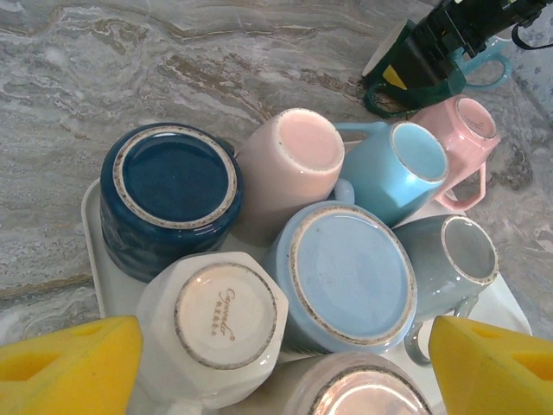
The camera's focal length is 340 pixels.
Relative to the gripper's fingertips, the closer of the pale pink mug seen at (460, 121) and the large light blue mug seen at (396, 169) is the large light blue mug.
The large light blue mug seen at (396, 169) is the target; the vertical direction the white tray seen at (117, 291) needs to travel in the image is up.
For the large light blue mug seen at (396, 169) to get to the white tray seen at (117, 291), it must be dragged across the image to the left.
